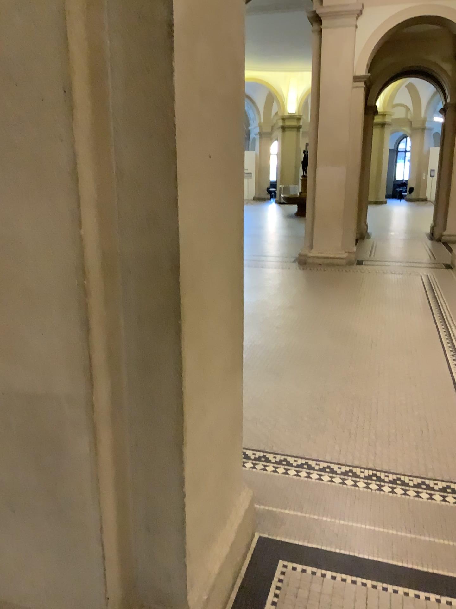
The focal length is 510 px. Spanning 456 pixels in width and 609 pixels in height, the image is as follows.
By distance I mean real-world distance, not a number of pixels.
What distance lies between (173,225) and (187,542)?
3.36 feet

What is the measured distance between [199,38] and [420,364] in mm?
3590

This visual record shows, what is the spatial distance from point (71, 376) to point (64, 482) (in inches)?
13.1

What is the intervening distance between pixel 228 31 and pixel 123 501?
4.98ft

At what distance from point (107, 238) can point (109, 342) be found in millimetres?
294

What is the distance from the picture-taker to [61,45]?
1151mm

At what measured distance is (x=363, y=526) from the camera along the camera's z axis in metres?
2.35

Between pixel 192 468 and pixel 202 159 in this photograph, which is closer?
pixel 202 159

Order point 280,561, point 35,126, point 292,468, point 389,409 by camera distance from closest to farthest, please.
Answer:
point 35,126 → point 280,561 → point 292,468 → point 389,409

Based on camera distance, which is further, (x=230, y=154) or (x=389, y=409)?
(x=389, y=409)

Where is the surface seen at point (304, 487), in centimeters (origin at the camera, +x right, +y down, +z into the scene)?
(40, 99, 263)

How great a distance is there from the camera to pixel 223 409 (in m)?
1.90

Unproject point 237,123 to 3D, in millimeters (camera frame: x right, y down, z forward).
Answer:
(36, -603, 1757)

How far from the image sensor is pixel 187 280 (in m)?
1.48

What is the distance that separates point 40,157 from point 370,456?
2.47 metres

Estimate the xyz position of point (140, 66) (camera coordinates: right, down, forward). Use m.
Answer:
(-0.22, -0.58, 1.27)

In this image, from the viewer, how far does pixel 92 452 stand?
1.38m

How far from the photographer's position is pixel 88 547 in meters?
1.46

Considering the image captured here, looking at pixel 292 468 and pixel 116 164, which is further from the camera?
pixel 292 468

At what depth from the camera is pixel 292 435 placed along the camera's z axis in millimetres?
3160

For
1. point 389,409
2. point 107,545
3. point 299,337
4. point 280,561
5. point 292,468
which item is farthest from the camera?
point 299,337

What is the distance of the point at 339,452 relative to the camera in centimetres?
297

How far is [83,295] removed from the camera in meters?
1.28
